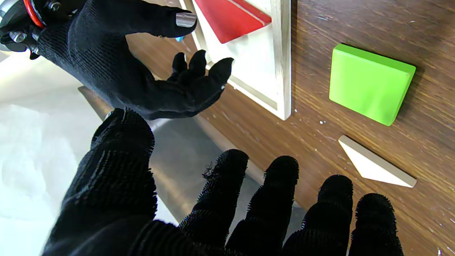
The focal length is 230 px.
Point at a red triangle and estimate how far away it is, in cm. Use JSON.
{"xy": [235, 18], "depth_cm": 21.8}
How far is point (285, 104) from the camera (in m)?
0.253
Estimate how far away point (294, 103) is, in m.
0.255
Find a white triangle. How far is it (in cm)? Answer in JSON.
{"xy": [375, 169], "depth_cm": 21.0}
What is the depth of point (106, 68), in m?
0.166
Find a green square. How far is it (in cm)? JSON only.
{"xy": [371, 78], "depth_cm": 15.1}
